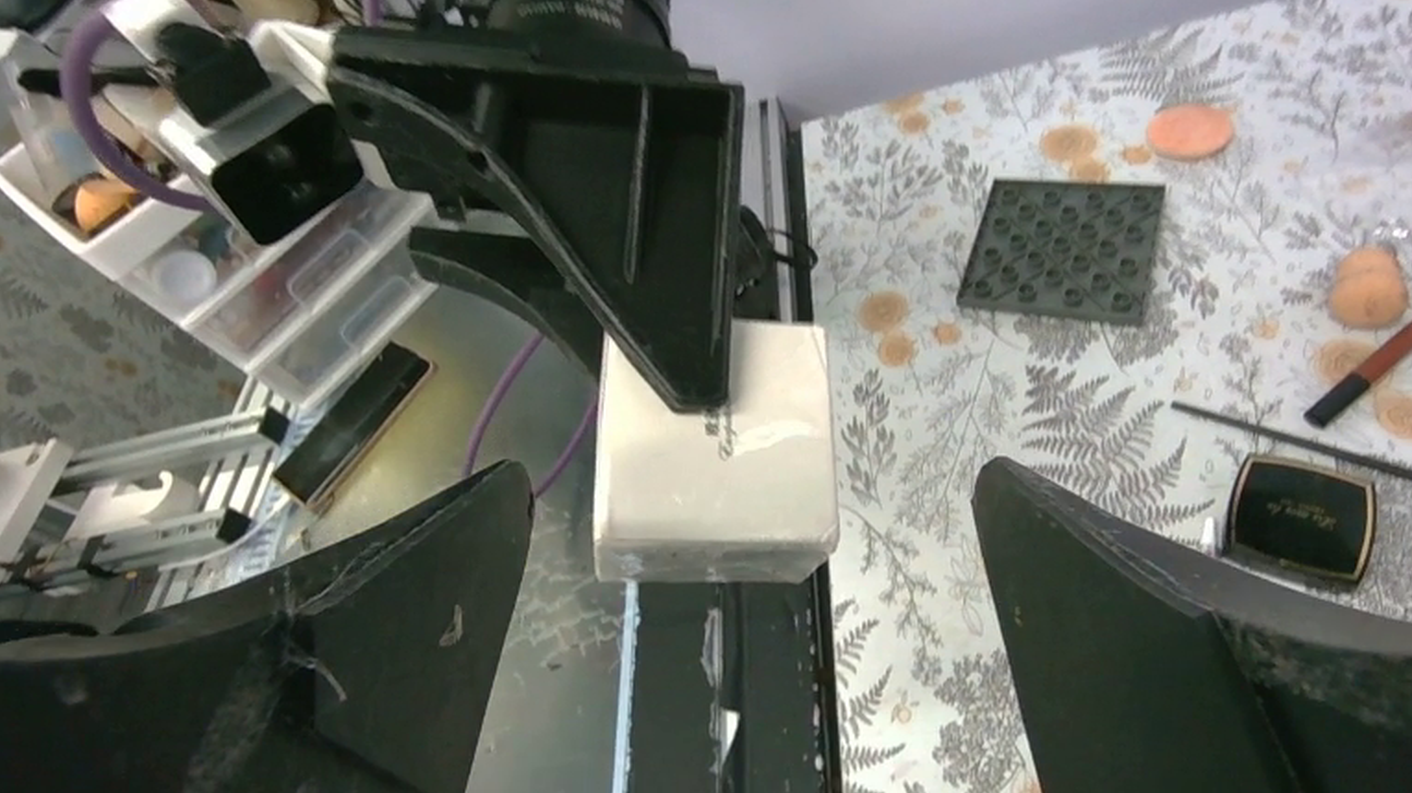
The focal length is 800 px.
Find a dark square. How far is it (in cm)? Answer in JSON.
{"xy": [1067, 235], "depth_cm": 59.7}
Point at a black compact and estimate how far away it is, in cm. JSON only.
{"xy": [1300, 508], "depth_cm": 43.0}
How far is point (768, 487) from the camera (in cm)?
18.2
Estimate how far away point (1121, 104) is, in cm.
66.9
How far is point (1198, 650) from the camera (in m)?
0.073
